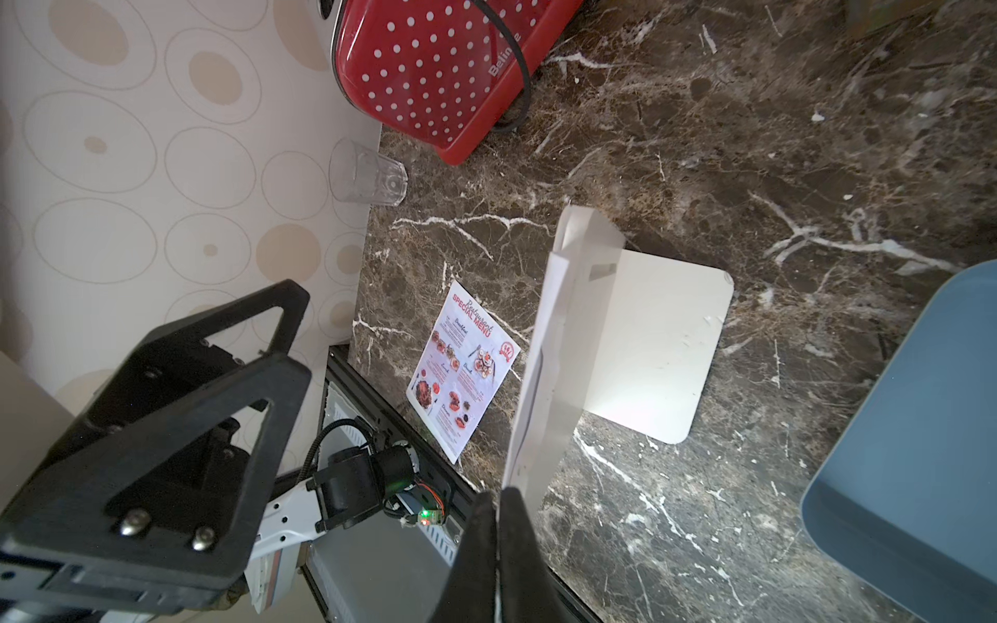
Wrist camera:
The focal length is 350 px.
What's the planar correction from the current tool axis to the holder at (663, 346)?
right: 14.3 centimeters, down: 7.4 centimeters
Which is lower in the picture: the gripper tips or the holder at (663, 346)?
the gripper tips
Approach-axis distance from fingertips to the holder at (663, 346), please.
19.7 centimeters
